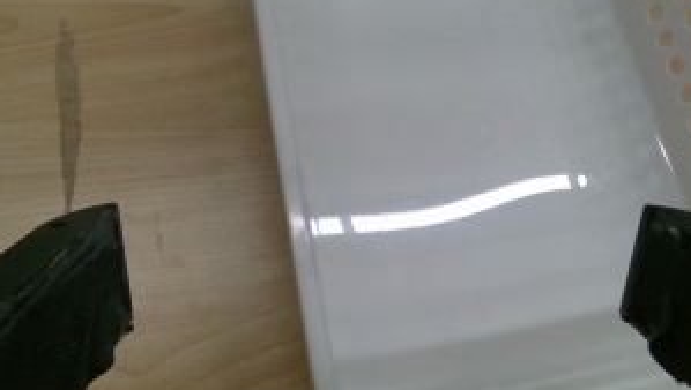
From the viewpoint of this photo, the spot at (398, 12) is 0.254 m away.
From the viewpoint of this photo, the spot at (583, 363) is 0.215 m away.
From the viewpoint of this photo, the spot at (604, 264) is 0.232 m away.
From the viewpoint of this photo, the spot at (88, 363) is 0.075 m away.
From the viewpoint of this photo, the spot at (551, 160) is 0.243 m away.
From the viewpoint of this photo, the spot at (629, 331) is 0.224 m away.
